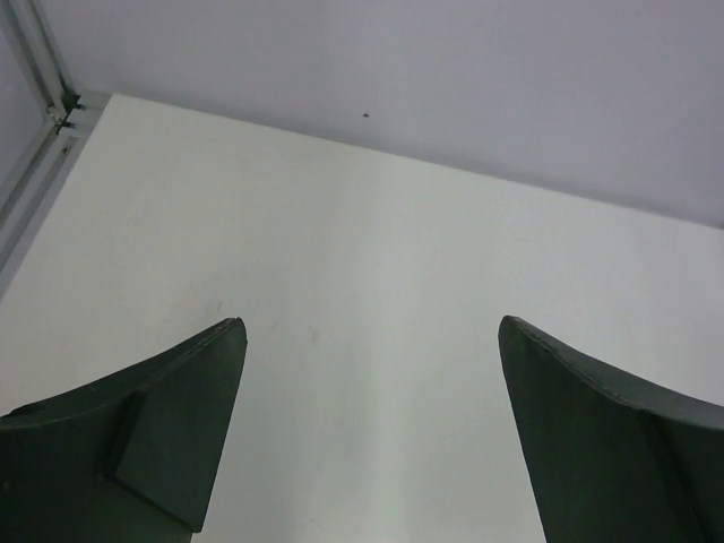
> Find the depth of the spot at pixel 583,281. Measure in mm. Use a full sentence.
Along the camera's viewing axis, the spot at pixel 583,281 is 518mm out.
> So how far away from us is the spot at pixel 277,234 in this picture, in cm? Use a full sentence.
The spot at pixel 277,234 is at a depth of 44.1cm.
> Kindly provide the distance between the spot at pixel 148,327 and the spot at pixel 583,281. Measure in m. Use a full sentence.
The distance from the spot at pixel 148,327 to the spot at pixel 583,281 is 0.463m.
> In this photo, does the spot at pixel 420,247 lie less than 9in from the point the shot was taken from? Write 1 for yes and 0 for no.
0
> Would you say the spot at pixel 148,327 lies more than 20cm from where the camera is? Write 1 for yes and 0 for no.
1
